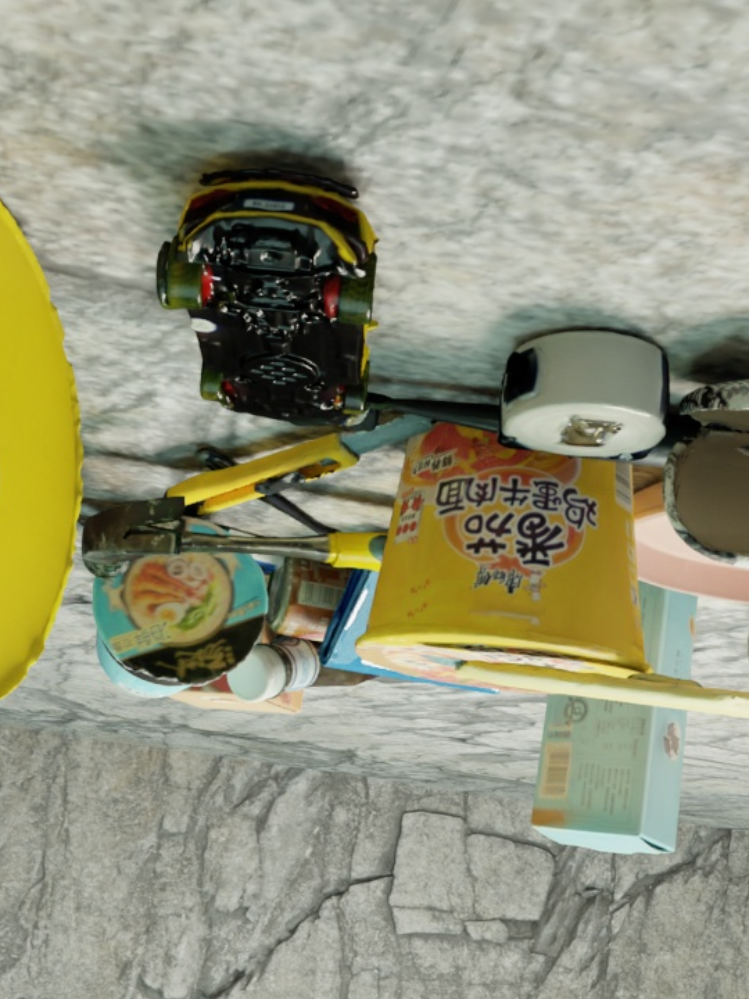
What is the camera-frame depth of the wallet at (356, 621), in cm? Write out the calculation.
Edge pixels: (319, 659), (497, 691)
Real size across the view ~ 11.9 cm
Size in the image = sqrt((497 - 319)**2 + (691 - 659)**2) = 181 px
Focal length ~ 1270 px
Depth = focal length * real size / size in the image = 1270 * 11.9 / 181 = 83.5 cm
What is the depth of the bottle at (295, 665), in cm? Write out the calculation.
Edge pixels: (240, 699), (362, 673)
Real size across the view ~ 9.1 cm
Size in the image = sqrt((362 - 240)**2 + (699 - 673)**2) = 125 px
Depth = focal length * real size / size in the image = 1270 * 9.1 / 125 = 92.5 cm
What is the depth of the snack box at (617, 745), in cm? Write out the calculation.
Edge pixels: (640, 583), (616, 852)
Real size across the view ~ 17.2 cm
Size in the image = sqrt((640 - 616)**2 + (852 - 583)**2) = 270 px
Depth = focal length * real size / size in the image = 1270 * 17.2 / 270 = 80.9 cm
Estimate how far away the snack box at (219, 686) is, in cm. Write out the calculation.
Edge pixels: (171, 697), (265, 624)
Real size across the view ~ 9.3 cm
Size in the image = sqrt((265 - 171)**2 + (697 - 624)**2) = 119 px
Depth = focal length * real size / size in the image = 1270 * 9.3 / 119 = 99.3 cm
